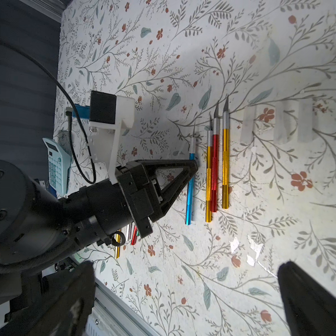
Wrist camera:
Q1. What advance is still needed to bring the fingertips level with the blue knife located at (190, 189)?
[a] 114 mm
[b] 161 mm
A1. [b]

